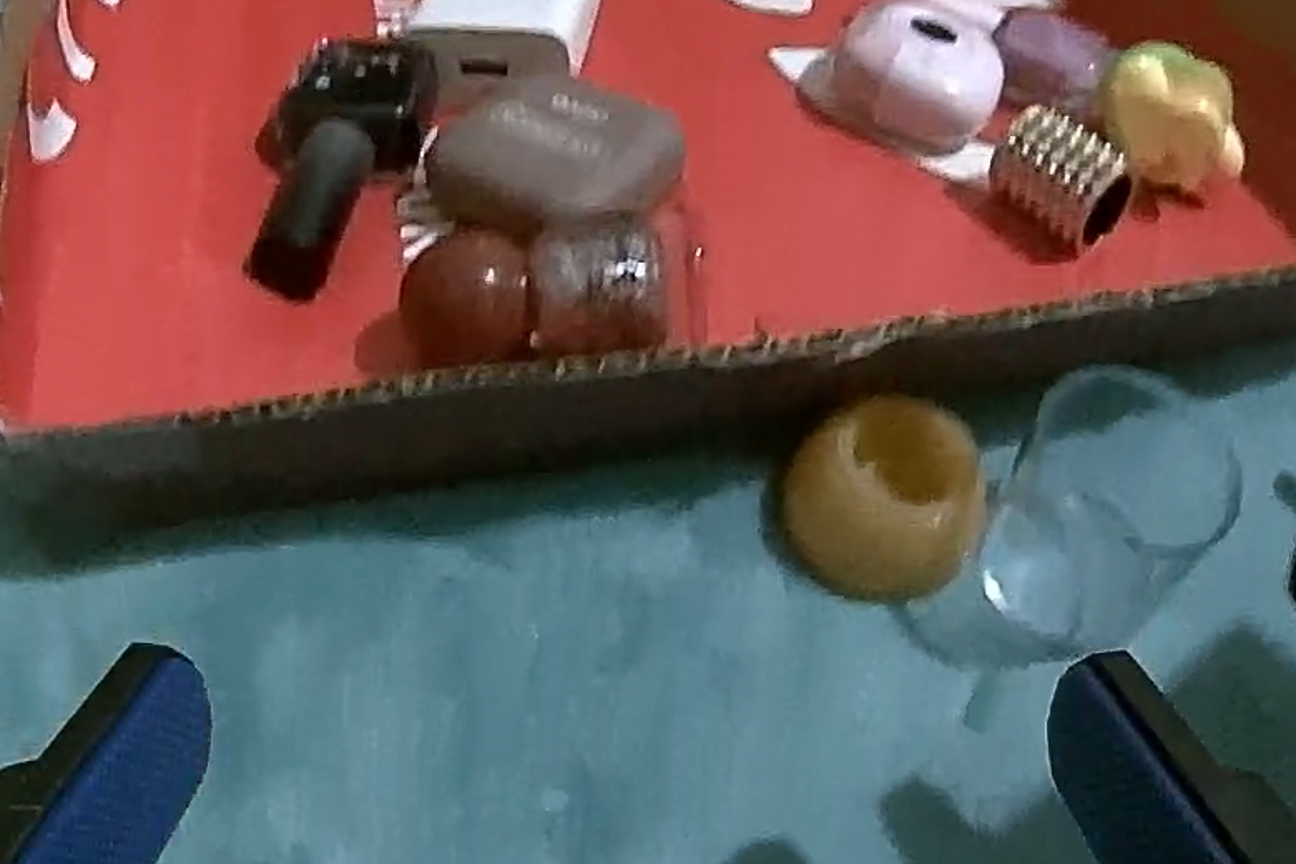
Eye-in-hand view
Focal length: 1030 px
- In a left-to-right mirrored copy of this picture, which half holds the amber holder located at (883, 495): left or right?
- left
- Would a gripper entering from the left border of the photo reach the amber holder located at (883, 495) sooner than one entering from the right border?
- no
